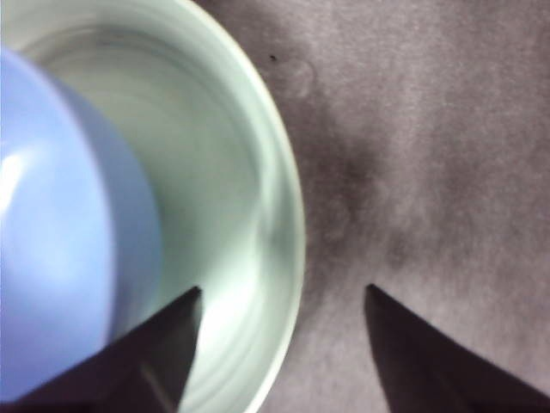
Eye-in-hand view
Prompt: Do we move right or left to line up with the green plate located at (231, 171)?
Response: Left.

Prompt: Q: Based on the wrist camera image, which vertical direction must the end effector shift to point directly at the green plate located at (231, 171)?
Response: Up.

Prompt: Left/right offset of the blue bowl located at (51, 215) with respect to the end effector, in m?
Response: Left 0.101 m.

